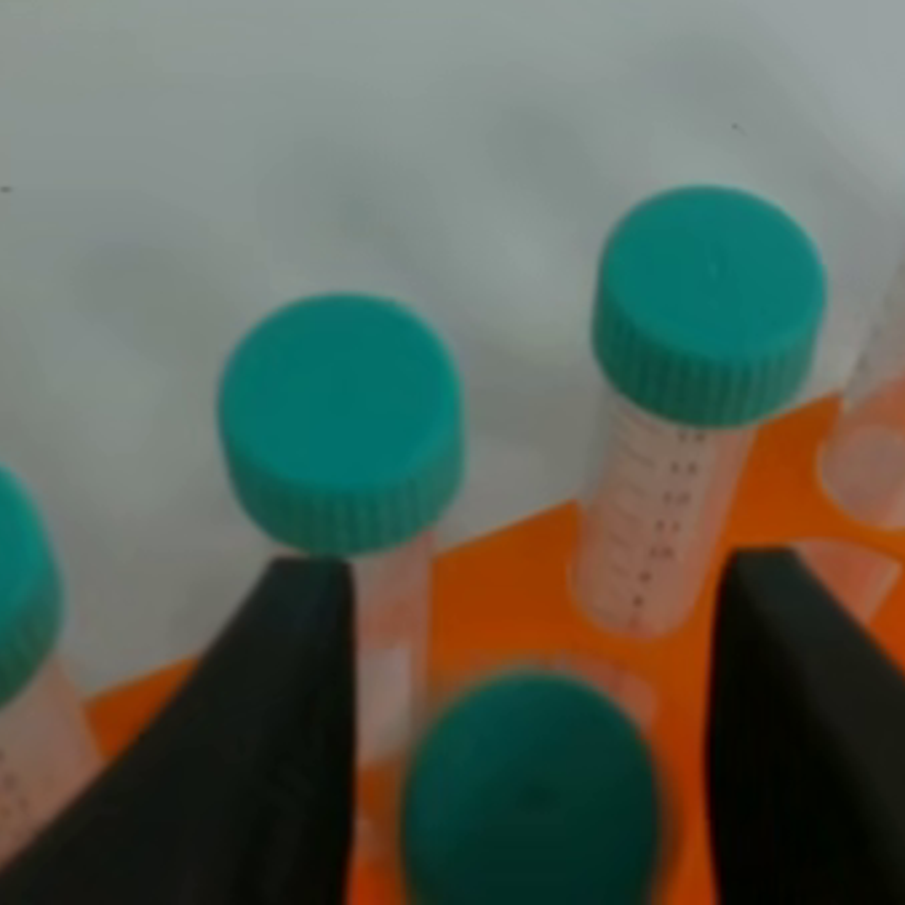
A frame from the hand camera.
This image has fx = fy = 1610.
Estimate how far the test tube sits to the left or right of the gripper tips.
About 1 millimeter to the left, I think.
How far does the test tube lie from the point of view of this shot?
Depth: 106 millimeters.
